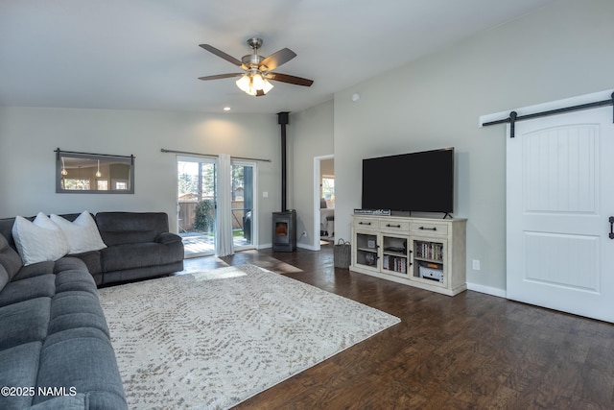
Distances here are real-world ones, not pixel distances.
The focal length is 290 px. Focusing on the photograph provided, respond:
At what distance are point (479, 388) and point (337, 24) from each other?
323 cm

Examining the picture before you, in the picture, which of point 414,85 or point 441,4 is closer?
point 441,4

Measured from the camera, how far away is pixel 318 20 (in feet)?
9.46

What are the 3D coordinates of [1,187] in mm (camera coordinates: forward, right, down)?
(4004, -4169, -236)

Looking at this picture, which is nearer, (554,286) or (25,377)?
(25,377)

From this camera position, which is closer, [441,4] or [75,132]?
[441,4]

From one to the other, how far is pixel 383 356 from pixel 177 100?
458 cm

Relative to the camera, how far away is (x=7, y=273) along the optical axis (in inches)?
89.4

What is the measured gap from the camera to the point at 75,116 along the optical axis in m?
4.44

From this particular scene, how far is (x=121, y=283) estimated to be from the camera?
3.90 meters

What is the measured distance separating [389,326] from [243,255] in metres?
3.71

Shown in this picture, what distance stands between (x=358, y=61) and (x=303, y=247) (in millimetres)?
3906

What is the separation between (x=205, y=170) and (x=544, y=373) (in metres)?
5.53

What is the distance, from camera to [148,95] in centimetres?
428

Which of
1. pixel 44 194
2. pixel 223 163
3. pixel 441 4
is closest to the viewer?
pixel 441 4

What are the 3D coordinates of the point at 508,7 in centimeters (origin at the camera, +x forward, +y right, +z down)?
(290, 200, -195)

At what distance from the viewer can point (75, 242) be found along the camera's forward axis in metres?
3.63

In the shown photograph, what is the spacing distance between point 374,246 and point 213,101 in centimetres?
355

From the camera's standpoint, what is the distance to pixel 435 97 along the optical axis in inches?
150

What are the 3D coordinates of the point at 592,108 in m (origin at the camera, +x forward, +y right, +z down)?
(2.66, 2.59, -0.87)

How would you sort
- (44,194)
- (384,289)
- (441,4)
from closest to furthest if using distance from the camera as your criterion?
(441,4)
(384,289)
(44,194)

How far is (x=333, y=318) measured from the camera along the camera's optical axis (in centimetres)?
265

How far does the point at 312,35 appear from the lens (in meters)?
3.14
